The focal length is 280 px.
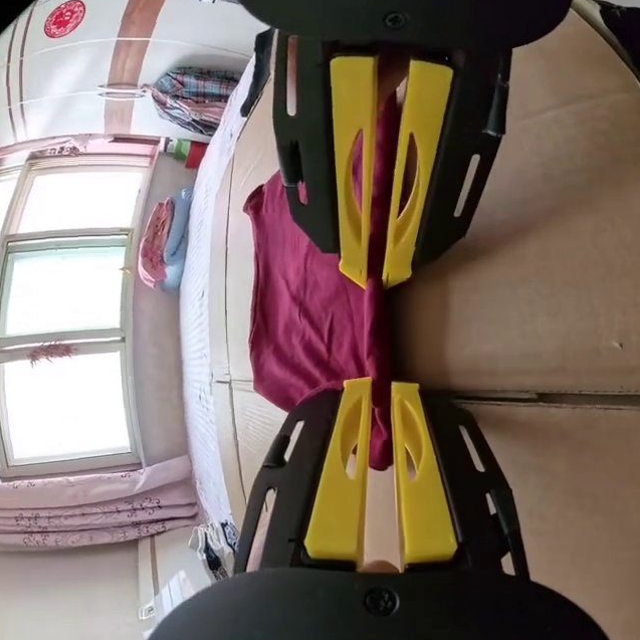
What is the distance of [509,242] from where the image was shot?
0.16 m

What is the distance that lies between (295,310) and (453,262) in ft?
0.60

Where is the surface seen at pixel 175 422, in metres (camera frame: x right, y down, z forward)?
(-1.459, 0.918, 2.512)

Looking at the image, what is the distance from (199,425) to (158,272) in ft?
4.34

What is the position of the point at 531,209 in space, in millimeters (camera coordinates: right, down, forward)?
(130, -80, 145)

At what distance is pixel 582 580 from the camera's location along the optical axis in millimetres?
71

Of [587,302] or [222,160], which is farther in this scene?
[222,160]

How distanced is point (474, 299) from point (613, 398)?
0.11m

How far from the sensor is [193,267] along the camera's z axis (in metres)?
1.81

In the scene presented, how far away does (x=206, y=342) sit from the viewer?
1.36 meters

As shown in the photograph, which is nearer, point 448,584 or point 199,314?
point 448,584

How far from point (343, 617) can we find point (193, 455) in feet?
8.56

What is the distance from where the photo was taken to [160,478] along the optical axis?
212.2 centimetres

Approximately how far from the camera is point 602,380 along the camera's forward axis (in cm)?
10.2

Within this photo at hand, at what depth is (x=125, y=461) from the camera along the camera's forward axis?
230.8 centimetres

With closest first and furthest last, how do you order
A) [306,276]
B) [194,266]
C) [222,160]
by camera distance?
[306,276], [222,160], [194,266]

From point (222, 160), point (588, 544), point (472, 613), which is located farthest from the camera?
point (222, 160)

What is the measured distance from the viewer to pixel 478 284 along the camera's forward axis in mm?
177

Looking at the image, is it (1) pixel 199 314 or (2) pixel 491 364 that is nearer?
(2) pixel 491 364

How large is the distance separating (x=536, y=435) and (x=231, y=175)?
3.449 feet

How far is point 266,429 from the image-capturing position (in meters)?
0.53

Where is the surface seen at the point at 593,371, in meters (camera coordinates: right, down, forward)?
(0.150, 0.020, 0.107)
